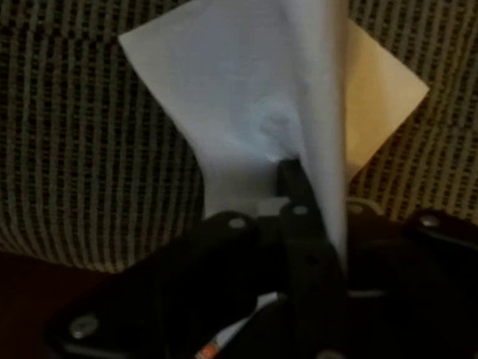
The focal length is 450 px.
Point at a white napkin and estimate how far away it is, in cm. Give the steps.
Location: (278, 86)
Opposite edges: (199, 164), (389, 54)
Span in pixels = √((389 - 199)² + (164 - 54)²) = 220 px
True span ≈ 7.9 cm
Depth = focal length · true span / span in pixels = 450 · 7.9 / 220 = 16.2 cm
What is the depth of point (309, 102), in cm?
13.9
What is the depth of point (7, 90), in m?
0.160
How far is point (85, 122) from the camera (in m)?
0.164
